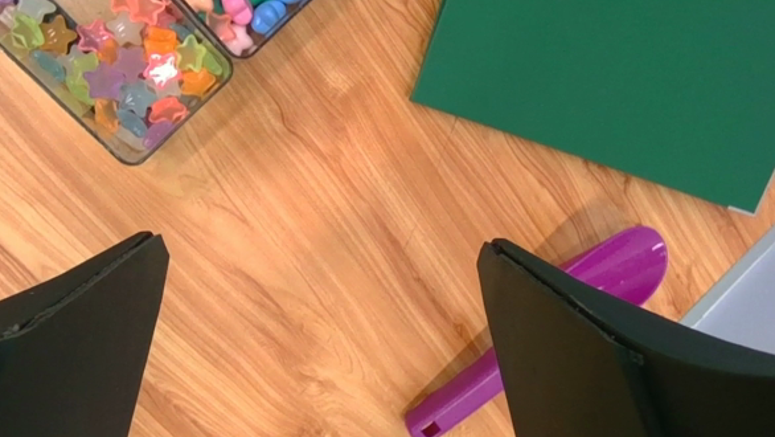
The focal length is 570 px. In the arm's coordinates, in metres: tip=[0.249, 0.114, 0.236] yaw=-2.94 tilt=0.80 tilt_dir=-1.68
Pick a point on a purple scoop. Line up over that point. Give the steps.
Purple scoop: at (622, 266)
Spot straight below the gripper: (219, 161)
Offset right in the picture ~ 0.280 m
Offset up in the picture ~ -0.082 m
Picture right, in the arm's axes = (cos(yaw), sin(yaw)) = (cos(-2.94), sin(-2.94)) = (-0.980, -0.200)
Picture up, in the arm's axes = (-sin(yaw), cos(yaw)) = (0.200, -0.980)
Move = offset right * picture right + offset up * picture up = 0.280 * (-0.980, -0.200) + (-0.082) * (0.200, -0.980) = (-0.291, 0.024) m
Goal = tip + move = (0.249, 0.114) + (-0.291, 0.024) = (-0.042, 0.138) m
Length of the move = sqrt((-0.291)**2 + 0.024**2) = 0.292 m
Lined up before moving (within 0.02 m)? 0.292 >= 0.02, so no
